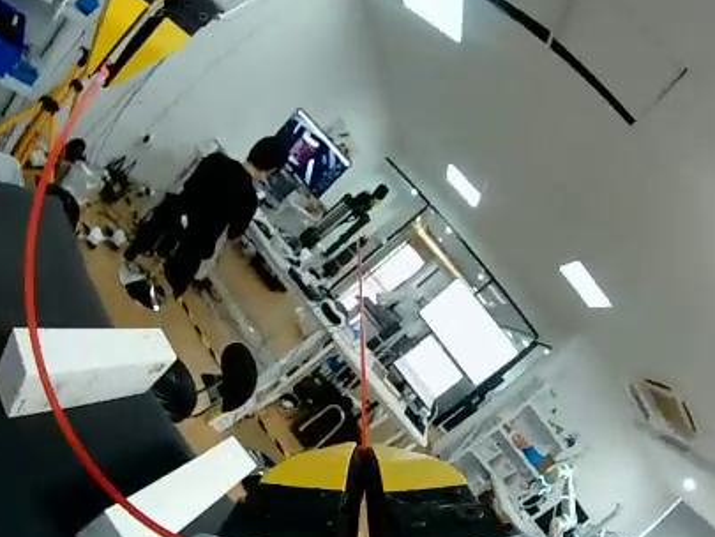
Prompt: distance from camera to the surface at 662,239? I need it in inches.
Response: About 69.0 in

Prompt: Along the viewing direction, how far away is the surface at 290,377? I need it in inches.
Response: About 78.9 in

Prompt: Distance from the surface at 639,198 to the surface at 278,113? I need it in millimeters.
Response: About 3280 mm

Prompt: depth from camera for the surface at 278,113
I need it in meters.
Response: About 3.521 m

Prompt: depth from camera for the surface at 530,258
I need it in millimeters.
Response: About 4350 mm

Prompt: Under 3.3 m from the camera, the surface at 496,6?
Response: Yep

